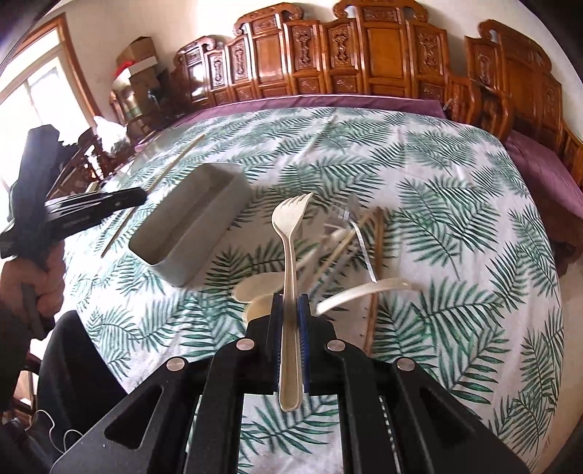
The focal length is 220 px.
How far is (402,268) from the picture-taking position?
23.0 centimetres

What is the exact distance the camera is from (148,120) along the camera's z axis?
1.380 m

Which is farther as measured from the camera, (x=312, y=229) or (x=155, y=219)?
(x=155, y=219)

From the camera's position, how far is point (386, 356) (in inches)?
7.03

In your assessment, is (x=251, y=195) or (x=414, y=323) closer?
(x=414, y=323)

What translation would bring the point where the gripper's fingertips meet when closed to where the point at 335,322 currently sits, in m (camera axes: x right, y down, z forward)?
(0.044, 0.040, 0.083)

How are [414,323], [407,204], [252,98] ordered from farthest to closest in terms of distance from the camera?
[252,98] → [407,204] → [414,323]

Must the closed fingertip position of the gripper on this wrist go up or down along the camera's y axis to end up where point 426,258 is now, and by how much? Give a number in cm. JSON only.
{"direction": "up", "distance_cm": 2.2}

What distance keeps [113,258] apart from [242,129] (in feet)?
1.601

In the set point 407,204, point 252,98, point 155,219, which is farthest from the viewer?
point 252,98

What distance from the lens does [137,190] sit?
0.199 metres

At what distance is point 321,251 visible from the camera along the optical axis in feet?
0.874

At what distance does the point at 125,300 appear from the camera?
0.282 meters

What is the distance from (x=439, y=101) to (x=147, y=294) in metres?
1.345

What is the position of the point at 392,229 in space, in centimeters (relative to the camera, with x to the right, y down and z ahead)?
(13.1, -2.2, 26.6)

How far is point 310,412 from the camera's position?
161mm

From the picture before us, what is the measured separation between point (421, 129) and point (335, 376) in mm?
564

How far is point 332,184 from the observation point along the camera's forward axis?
34.2 cm

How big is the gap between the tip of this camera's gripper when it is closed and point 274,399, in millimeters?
115

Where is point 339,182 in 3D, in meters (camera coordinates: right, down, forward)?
(0.079, -0.102, 0.343)

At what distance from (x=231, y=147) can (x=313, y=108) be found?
0.930 ft

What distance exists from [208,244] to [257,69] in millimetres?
1417

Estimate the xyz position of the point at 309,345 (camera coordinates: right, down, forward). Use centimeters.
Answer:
(0.8, 3.9, 8.2)

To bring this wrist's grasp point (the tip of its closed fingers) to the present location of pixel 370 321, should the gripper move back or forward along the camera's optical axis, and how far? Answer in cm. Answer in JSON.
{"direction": "forward", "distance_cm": 7.4}

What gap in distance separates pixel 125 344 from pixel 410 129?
69.1 cm

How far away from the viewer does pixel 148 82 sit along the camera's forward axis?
1289 millimetres

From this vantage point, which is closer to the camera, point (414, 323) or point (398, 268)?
point (414, 323)
